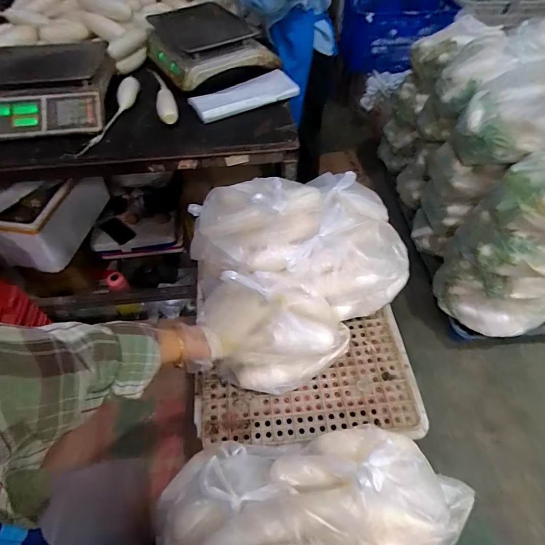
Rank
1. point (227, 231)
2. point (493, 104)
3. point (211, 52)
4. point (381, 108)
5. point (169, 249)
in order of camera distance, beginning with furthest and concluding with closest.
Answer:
point (381, 108), point (169, 249), point (493, 104), point (211, 52), point (227, 231)

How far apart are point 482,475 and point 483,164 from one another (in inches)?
39.58

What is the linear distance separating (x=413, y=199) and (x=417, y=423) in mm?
1183

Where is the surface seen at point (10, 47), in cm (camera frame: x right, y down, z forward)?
(-62.1, -53.3, 86.7)

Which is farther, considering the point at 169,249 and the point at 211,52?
the point at 169,249

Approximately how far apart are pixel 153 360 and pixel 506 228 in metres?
1.009

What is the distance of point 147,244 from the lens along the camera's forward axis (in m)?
1.422

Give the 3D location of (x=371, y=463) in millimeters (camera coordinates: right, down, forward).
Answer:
(152, 294, 562)

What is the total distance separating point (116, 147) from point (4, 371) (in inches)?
26.54

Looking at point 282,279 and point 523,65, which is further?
point 523,65

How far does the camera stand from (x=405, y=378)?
2.546 feet

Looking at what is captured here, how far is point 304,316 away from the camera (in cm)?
73.7

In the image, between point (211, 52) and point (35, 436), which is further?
point (211, 52)

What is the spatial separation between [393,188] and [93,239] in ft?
4.524

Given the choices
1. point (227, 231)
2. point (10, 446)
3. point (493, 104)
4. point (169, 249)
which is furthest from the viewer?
point (169, 249)

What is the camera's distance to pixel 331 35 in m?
1.139

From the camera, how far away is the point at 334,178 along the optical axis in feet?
2.809

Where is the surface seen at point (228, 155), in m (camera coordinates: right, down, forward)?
(-0.104, -0.281, 0.876)

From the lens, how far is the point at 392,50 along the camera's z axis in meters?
1.880

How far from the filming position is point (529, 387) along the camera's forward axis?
140.8 cm

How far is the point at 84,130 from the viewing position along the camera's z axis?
0.818 metres

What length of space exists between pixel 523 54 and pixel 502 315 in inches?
31.50

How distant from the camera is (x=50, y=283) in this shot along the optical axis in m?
1.338
